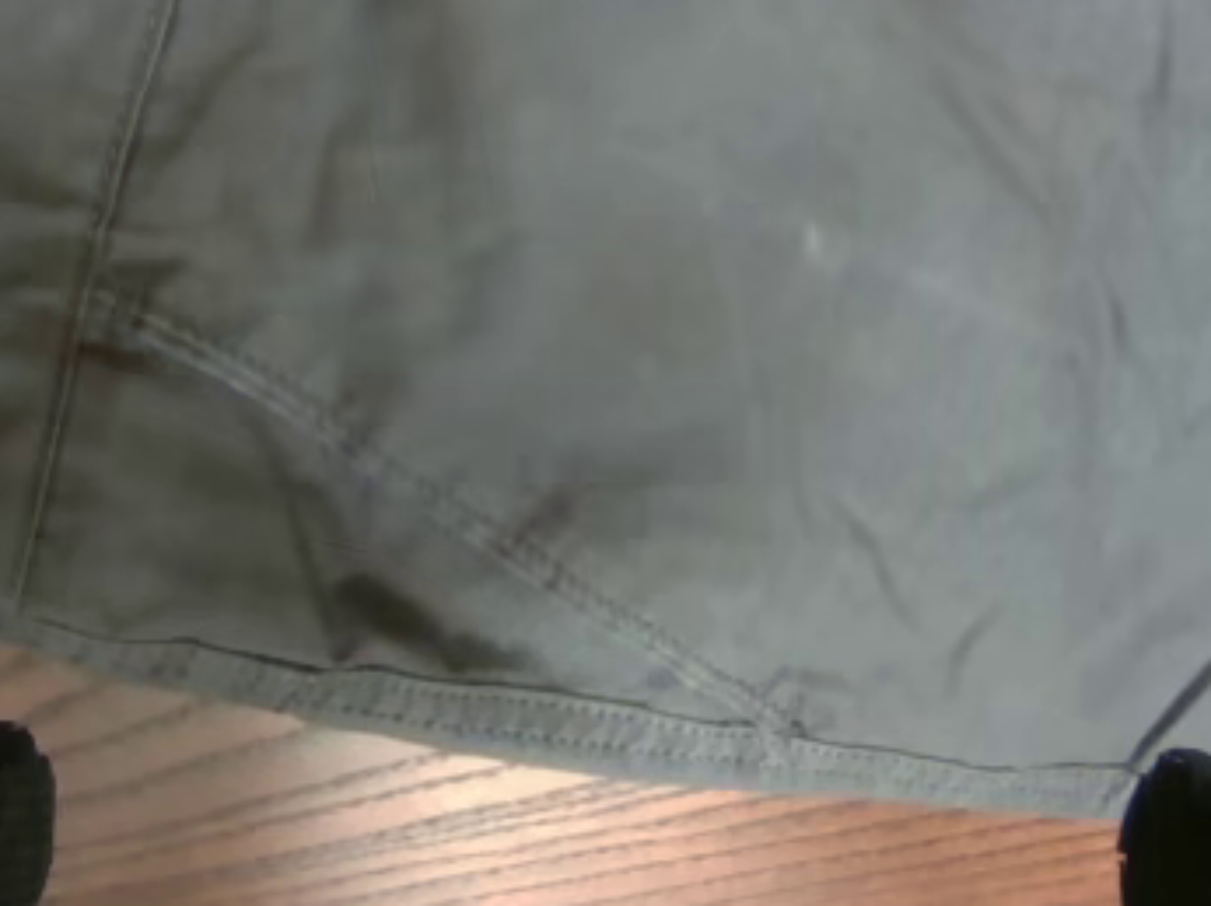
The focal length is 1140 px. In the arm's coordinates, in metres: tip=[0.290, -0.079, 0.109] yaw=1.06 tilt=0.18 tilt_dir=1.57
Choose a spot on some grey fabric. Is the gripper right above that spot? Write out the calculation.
Grey fabric: at (757, 267)
Where the gripper would land: (485, 339)
Gap right in the picture ≈ 0.051 m
Gap up in the picture ≈ 0.011 m
Picture right, in the arm's axes = (cos(yaw), sin(yaw)) = (cos(1.06), sin(1.06)) = (0.489, 0.872)
Picture up, in the arm's axes = (-sin(yaw), cos(yaw)) = (-0.872, 0.489)
Move = gap right × picture right + gap up × picture up = 0.051 × (0.489, 0.872) + 0.011 × (-0.872, 0.489) = (0.015, 0.050) m
Goal = tip + move = (0.290, -0.079) + (0.015, 0.050) = (0.305, -0.029) m
Distance to move = √(0.015² + 0.050²) = 0.052 m
Lined up (within 0.02 m)? 0.052 ≥ 0.02, so no
